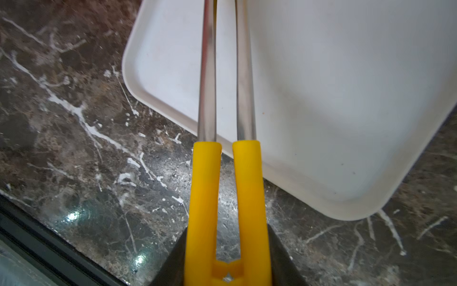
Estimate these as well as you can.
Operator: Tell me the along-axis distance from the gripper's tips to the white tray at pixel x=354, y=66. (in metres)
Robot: 0.084m
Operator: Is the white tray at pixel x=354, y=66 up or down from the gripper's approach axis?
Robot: up
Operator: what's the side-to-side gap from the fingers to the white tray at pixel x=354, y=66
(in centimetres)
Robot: 10.5cm right
